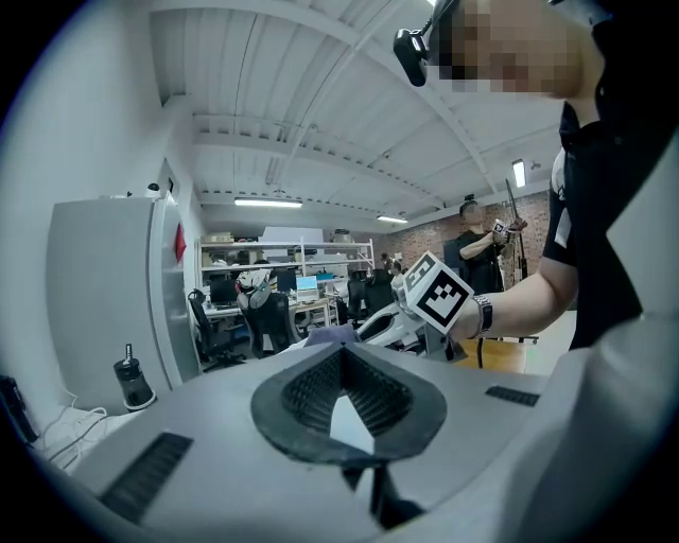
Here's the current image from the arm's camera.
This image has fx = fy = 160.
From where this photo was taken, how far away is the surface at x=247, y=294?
47.0 inches.

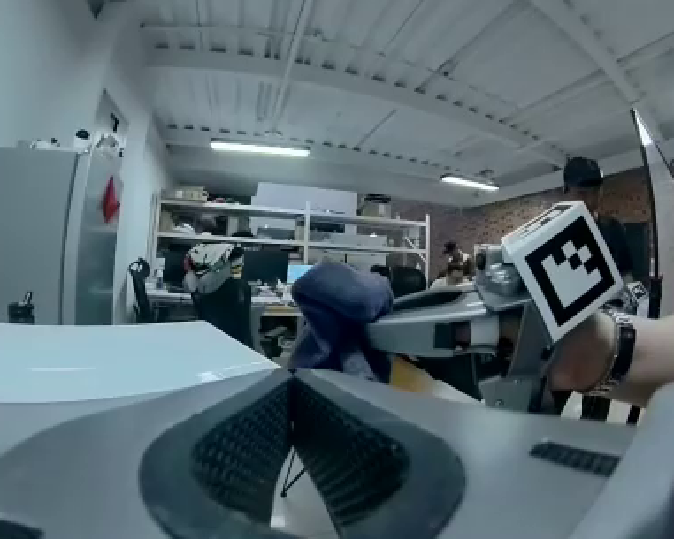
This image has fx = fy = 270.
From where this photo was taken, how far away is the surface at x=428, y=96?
94.2 inches.

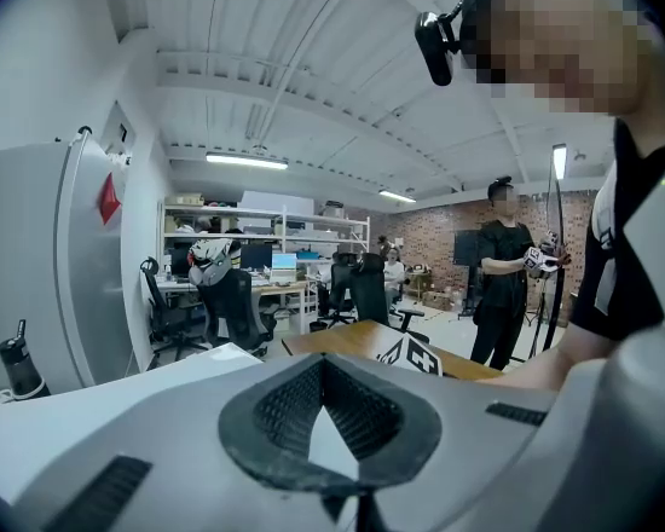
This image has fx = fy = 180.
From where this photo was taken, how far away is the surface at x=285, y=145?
102.1 inches.

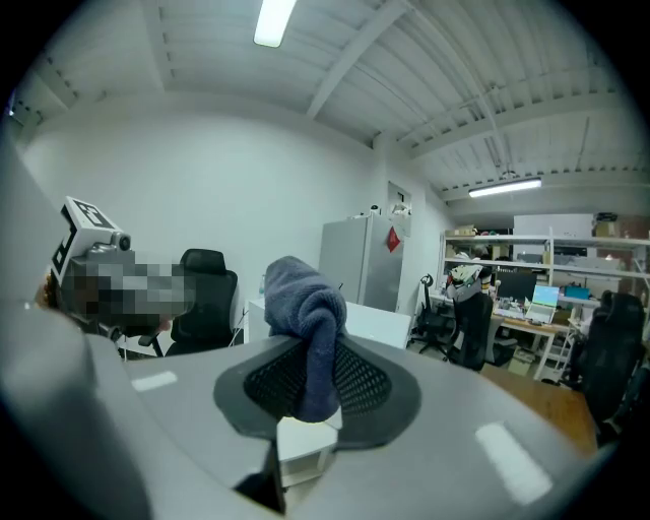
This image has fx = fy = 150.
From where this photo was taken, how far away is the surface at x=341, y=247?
46.0 inches.

